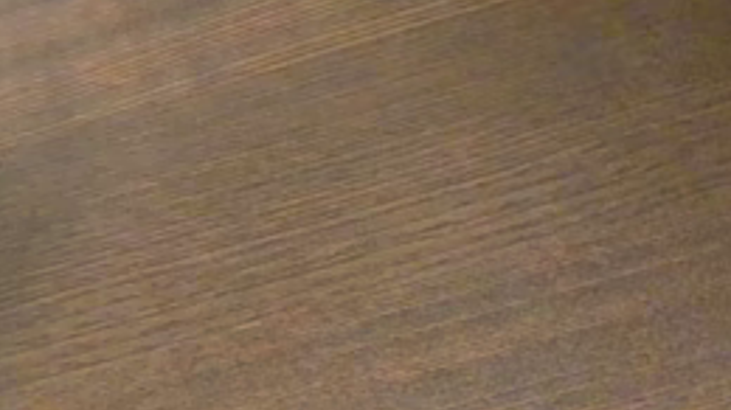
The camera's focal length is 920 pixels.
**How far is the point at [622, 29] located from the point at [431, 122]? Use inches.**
3.5

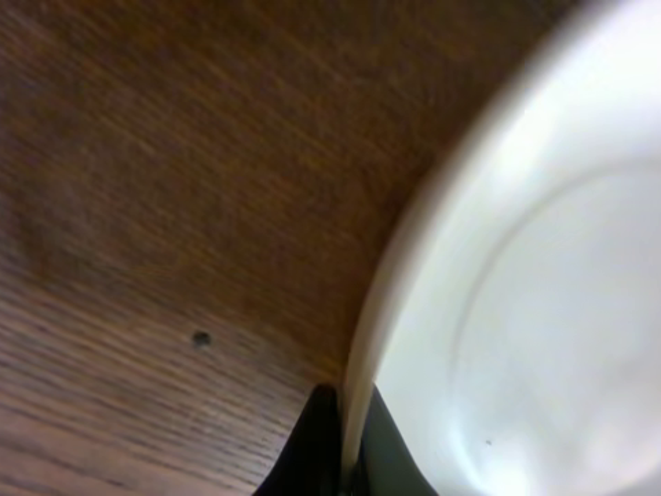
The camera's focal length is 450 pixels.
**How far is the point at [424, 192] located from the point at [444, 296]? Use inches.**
1.1

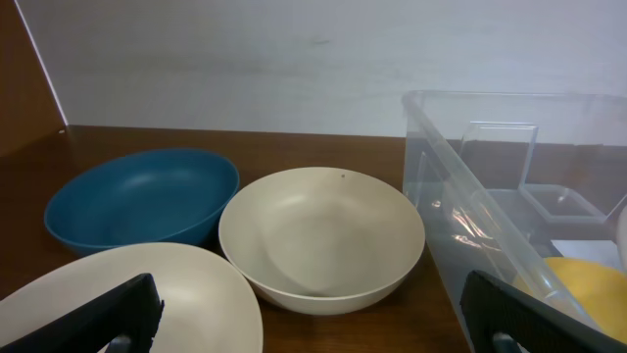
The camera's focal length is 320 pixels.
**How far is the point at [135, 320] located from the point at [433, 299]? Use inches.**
11.0

